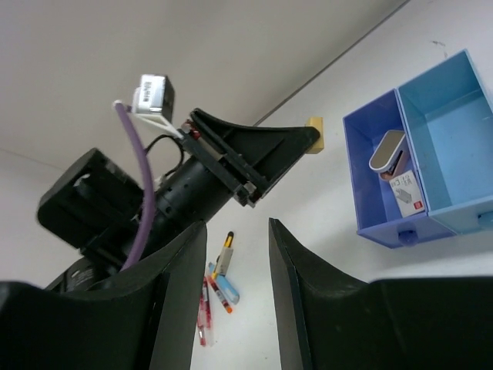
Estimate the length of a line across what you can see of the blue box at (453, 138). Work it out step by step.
Actual size ≈ 17.9 cm
Endpoints: (437, 66), (474, 231)
Size in the image = √((474 − 437)² + (231 − 66)²) = 169 px
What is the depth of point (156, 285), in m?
0.07
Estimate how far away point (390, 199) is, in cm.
38.2
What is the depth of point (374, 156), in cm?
38.1
